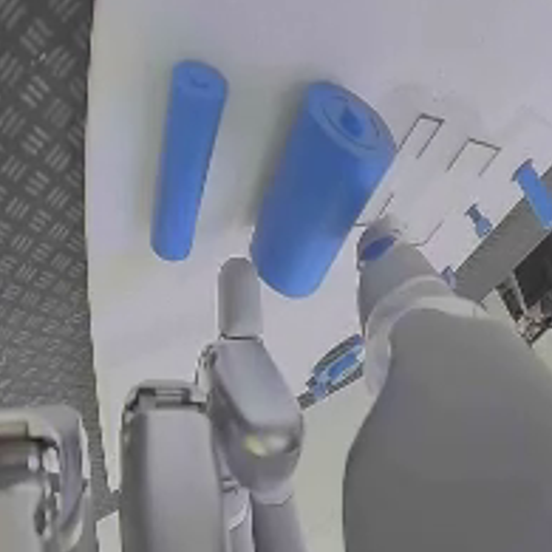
> quick check: pixel column 35, row 341 or pixel column 496, row 75 closer to cam?
Going with pixel column 35, row 341.
> How do pixel column 188, row 148 and pixel column 423, row 151 compare, which is closer to the camera?
Looks like pixel column 188, row 148.
> 8.3 inches: is pixel column 318, row 52 farther than that from the camera?
no
> More than 13 inches between the camera and pixel column 411, row 120?
no
> Pixel column 24, row 120 is how far from the camera?
Maybe 3.3 inches.
> So how far is pixel column 411, row 120 from pixel column 423, row 151?
It comes to 0.8 inches.
